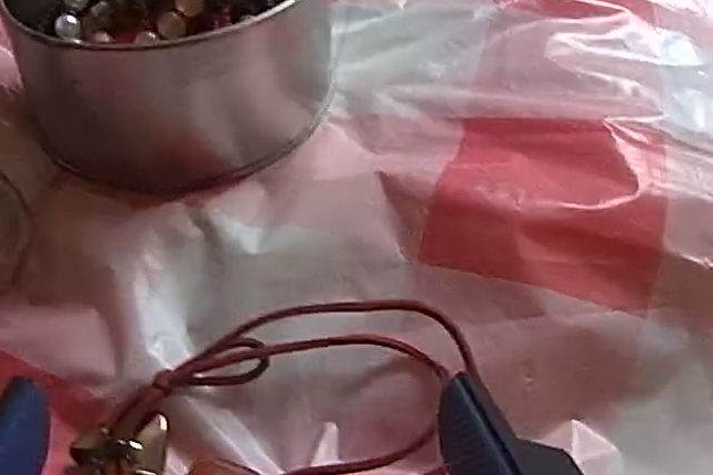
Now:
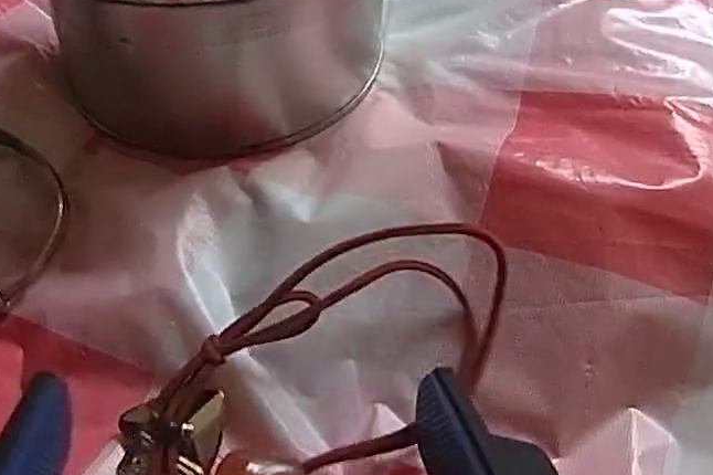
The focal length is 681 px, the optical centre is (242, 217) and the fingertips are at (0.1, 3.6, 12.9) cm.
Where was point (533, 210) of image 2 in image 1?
[471, 233]
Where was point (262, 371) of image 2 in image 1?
[209, 392]
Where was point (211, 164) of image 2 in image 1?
[165, 198]
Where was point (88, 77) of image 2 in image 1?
[49, 118]
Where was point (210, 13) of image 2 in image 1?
[160, 56]
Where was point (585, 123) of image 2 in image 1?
[525, 147]
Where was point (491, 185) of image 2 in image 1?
[431, 210]
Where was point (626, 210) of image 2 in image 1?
[563, 230]
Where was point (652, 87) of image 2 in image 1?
[593, 109]
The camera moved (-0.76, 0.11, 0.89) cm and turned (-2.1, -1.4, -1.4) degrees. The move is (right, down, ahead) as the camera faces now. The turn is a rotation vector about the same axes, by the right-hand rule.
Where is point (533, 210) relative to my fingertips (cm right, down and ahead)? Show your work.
Same point in image 1: (471, 233)
Lens distortion: too large to triangulate
Depth by eye ≈ 13.8 cm
Right of the camera ≈ 6.3 cm
Down from the camera ≈ -0.2 cm
Offset = (right, down, depth) − fingertips = (6.3, -0.2, 13.8) − (0.1, 3.6, 12.9) = (6.2, -3.8, 0.9) cm
Between the fingers? no
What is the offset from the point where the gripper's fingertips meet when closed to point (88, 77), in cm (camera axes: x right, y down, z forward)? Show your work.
Same point in image 1: (49, 118)
Lens distortion: too large to triangulate
Depth by eye ≈ 17.3 cm
Right of the camera ≈ -4.0 cm
Down from the camera ≈ -3.7 cm
Offset = (right, down, depth) − fingertips = (-4.0, -3.7, 17.3) − (0.1, 3.6, 12.9) = (-4.1, -7.3, 4.4) cm
Between the fingers? no
